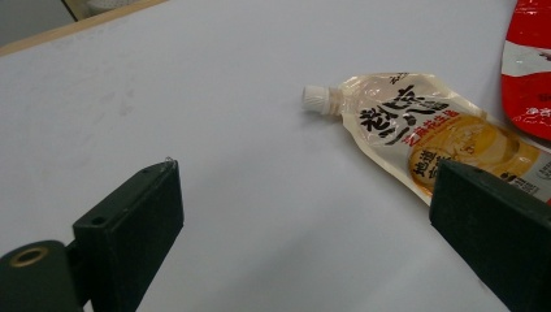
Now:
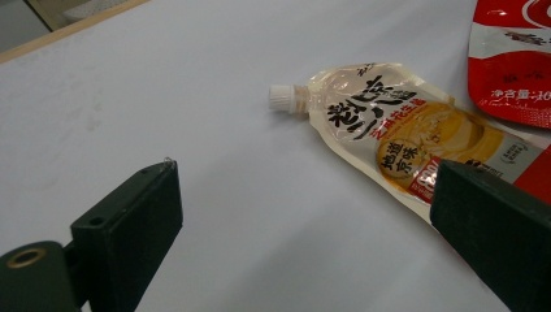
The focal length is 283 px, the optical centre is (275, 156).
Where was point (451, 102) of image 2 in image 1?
[483, 116]
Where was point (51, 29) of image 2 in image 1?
[75, 17]
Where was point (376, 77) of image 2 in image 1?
[408, 86]
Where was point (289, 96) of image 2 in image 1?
[323, 98]
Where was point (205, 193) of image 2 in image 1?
[236, 184]
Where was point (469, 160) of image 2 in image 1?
[504, 173]
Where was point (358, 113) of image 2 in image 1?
[389, 120]
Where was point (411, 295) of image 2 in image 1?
[439, 300]
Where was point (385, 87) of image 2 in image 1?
[416, 97]
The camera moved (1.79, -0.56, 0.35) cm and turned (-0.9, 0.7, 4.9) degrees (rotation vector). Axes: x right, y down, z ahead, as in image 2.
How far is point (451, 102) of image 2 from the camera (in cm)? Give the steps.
Match in image 1: (483, 116)
Lens distortion: small
With the camera's turn undone = (483, 116) rotated by (0.9, -0.7, -4.9) degrees = (474, 94)
Disparity in x = 474 - 451 = 23 px
Pixels from centre = 474 - 275 = 199 px
Depth = (focal length * move right - pixels from centre * move ahead) / disparity = (283 * 1.79 - 199 * 0.35) / 23 = (506.57 - 69.65) / 23 = 436.92 / 23 = 19.0 cm
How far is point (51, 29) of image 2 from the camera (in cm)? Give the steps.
Match in image 1: (75, 17)
Lens distortion: small
With the camera's turn undone = (75, 17) rotated by (0.9, -0.7, -4.9) degrees = (57, 28)
Disparity in x = 57 - 51 = 6 px, too small to triangulate
Estimated depth ~ 109.5 cm
